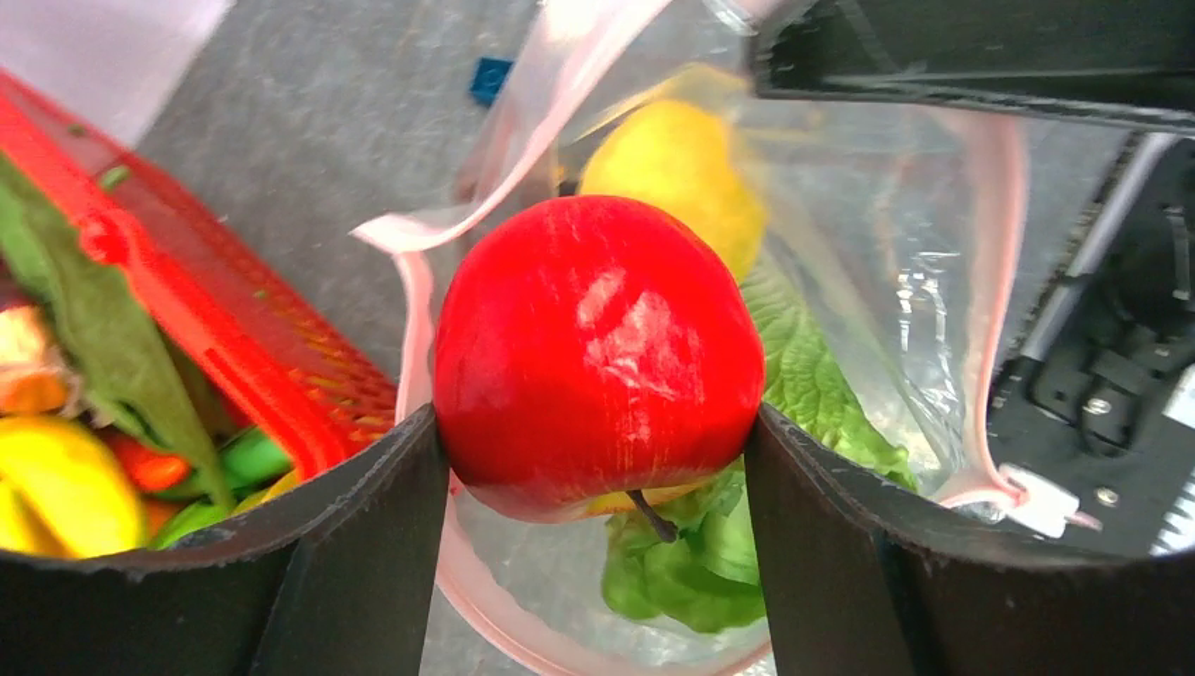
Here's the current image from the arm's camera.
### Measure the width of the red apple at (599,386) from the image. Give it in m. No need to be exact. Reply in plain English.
Side to side, the width of the red apple at (599,386) is about 0.07 m.

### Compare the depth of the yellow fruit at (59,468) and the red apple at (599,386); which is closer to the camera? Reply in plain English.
Measured from the camera, the closer of the yellow fruit at (59,468) and the red apple at (599,386) is the red apple.

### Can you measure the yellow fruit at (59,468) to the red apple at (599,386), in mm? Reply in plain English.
The vector from the yellow fruit at (59,468) to the red apple at (599,386) has a length of 328 mm.

